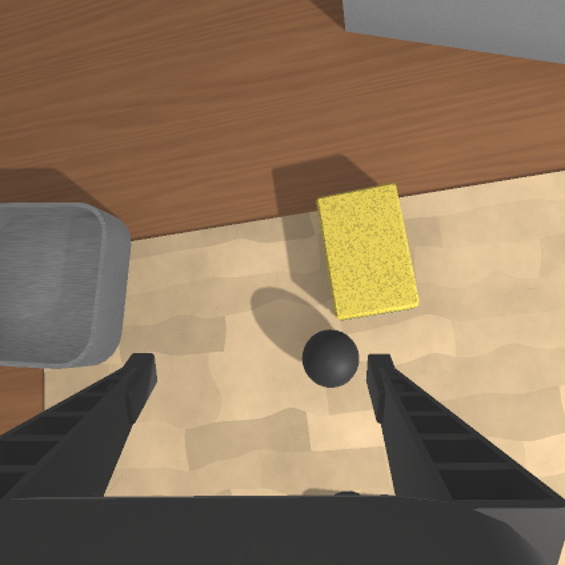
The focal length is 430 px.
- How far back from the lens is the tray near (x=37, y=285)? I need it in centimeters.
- 40.5 cm, roughly.
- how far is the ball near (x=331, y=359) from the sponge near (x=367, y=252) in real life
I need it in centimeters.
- Around 8.3 cm.
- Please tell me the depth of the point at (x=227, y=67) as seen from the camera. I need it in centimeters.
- It's about 40.0 cm away.
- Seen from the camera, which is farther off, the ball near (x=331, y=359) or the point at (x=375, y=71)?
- I'd go with the point at (x=375, y=71).
